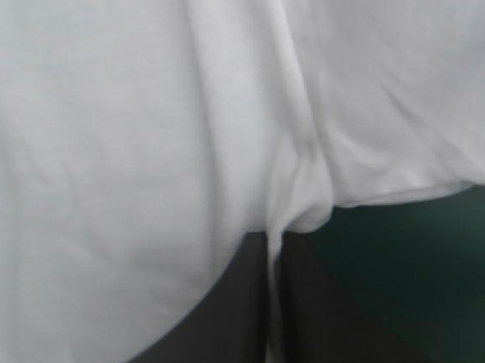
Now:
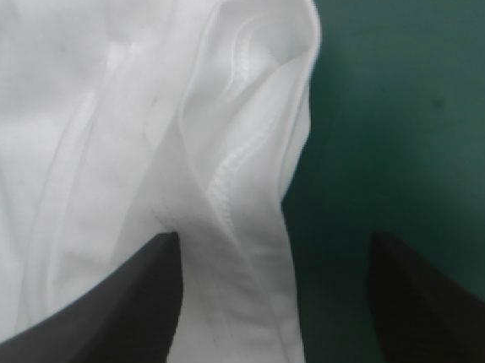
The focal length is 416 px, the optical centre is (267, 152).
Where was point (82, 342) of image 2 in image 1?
on the gripper
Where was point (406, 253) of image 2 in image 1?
on the gripper
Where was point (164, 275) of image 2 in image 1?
on the gripper
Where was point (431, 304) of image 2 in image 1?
on the gripper
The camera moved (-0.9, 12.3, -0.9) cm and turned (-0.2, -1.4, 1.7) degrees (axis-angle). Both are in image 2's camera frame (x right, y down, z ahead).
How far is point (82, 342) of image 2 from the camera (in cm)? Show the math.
Match in image 1: it moves with the camera, so can't triangulate
Depth ≈ 6.8 cm
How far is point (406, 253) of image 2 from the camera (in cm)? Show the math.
Match in image 1: it moves with the camera, so can't triangulate
Depth ≈ 10.3 cm
